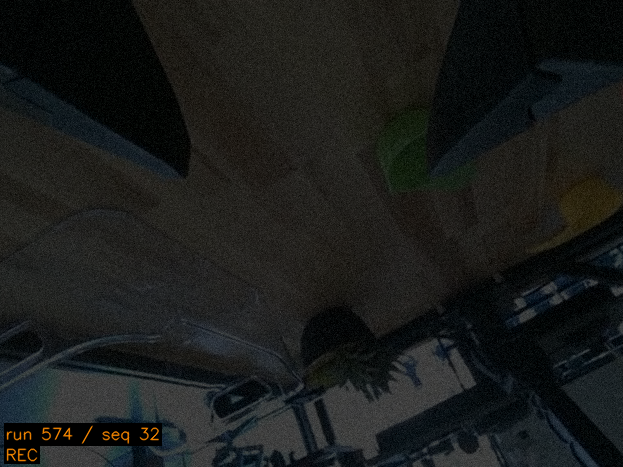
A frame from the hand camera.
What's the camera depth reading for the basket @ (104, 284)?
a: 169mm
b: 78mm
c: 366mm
c
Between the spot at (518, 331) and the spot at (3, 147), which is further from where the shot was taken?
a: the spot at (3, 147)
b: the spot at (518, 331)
b
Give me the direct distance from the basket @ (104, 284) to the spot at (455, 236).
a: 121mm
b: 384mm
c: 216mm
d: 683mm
b
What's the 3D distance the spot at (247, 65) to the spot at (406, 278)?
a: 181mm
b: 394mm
b
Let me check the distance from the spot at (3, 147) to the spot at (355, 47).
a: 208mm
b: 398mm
a
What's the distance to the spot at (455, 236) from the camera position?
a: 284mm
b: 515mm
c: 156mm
b
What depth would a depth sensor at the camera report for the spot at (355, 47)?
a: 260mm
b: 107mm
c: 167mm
a
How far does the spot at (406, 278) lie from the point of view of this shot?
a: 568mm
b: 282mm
a
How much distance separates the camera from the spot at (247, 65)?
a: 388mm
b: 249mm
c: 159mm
b
